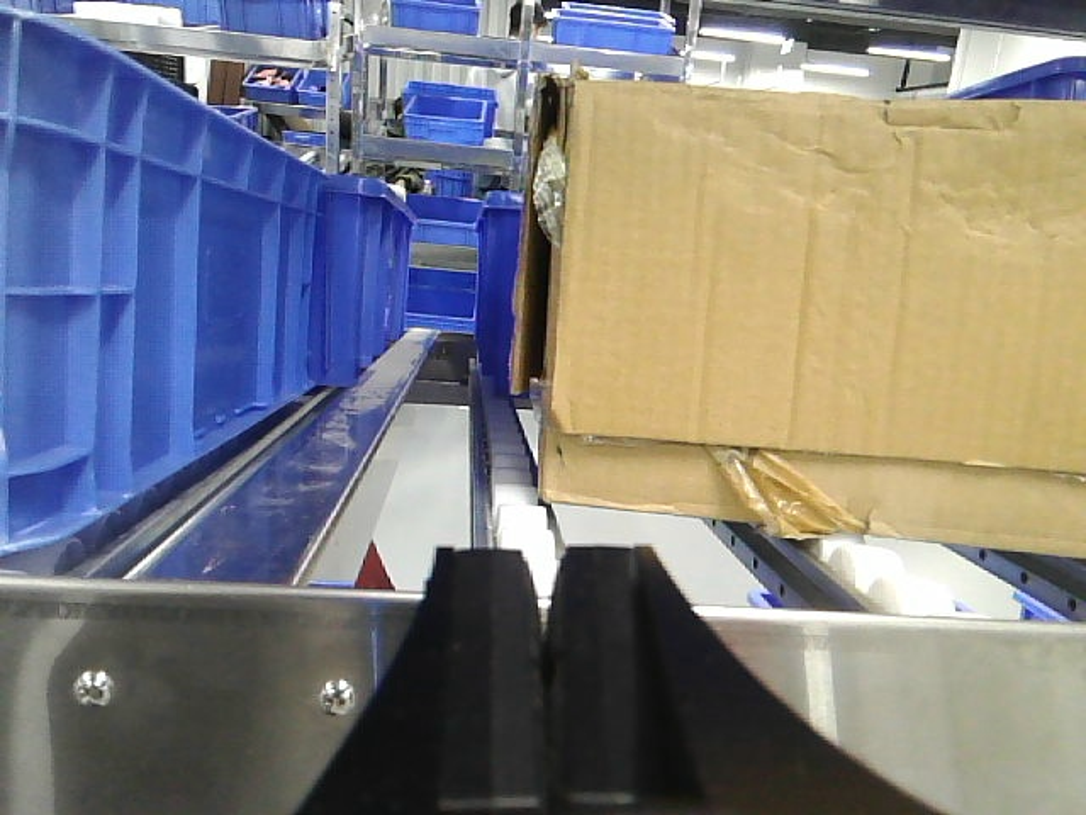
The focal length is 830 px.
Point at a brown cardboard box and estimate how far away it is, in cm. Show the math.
Position in the image: (817, 313)
Endpoints: (796, 534), (816, 96)
Apparent size = sqrt((816 - 796)^2 + (534 - 96)^2) = 438 px
Physical size ≈ 18.9 cm
Depth = focal length * physical size / apparent size = 830 * 18.9 / 438 = 35.8 cm
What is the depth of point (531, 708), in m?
0.080
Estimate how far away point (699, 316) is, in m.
0.364
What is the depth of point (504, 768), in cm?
7.1
